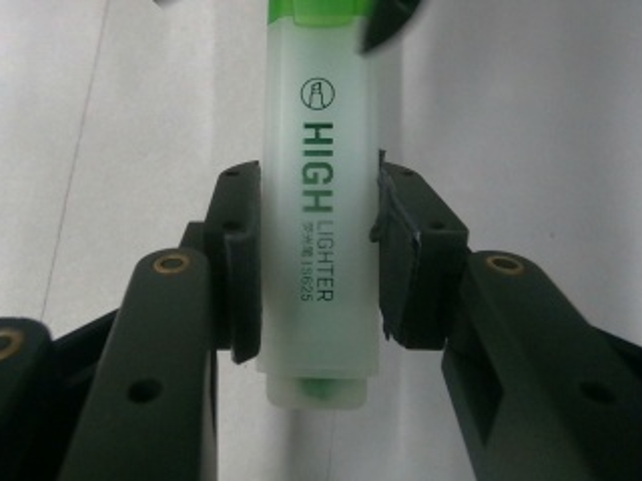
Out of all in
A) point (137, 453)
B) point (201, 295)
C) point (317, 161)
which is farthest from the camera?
point (317, 161)

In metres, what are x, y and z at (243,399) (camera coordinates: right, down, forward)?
(-0.022, 0.046, 0.124)

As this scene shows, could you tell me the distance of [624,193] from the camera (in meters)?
0.133

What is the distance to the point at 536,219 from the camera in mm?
132

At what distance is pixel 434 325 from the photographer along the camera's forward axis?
0.256 feet

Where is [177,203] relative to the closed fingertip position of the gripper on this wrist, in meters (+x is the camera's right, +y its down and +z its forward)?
(-0.041, -0.007, 0.027)

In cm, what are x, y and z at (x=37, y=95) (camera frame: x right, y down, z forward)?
(-9.8, -5.0, 14.2)

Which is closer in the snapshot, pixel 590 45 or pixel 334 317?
pixel 334 317

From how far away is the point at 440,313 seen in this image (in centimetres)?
7.7

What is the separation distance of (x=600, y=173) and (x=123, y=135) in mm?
148

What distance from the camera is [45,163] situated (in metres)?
0.138

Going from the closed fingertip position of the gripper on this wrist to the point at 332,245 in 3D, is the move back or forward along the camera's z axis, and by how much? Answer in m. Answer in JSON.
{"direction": "back", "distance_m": 0.026}

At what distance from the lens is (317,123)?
8.4 cm

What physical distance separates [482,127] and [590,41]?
0.045 metres

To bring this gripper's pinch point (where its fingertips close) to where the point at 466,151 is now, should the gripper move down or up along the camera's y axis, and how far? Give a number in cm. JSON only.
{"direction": "up", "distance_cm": 2.3}

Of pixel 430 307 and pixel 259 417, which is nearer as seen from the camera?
pixel 430 307

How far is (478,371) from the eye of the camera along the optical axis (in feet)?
0.224

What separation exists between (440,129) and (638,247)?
0.065m

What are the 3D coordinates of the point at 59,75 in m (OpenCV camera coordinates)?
(-0.091, -0.058, 0.144)

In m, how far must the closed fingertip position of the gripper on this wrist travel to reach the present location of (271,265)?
0.029

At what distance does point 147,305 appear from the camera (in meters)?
0.060

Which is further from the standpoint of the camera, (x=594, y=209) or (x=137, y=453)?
(x=594, y=209)

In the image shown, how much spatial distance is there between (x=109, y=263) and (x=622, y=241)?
15.2cm

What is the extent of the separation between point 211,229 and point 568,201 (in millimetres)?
110

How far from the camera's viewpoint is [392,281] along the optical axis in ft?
0.260

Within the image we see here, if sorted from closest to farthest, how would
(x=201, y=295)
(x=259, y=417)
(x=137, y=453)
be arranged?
(x=137, y=453)
(x=201, y=295)
(x=259, y=417)

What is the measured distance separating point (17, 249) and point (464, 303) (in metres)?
0.135
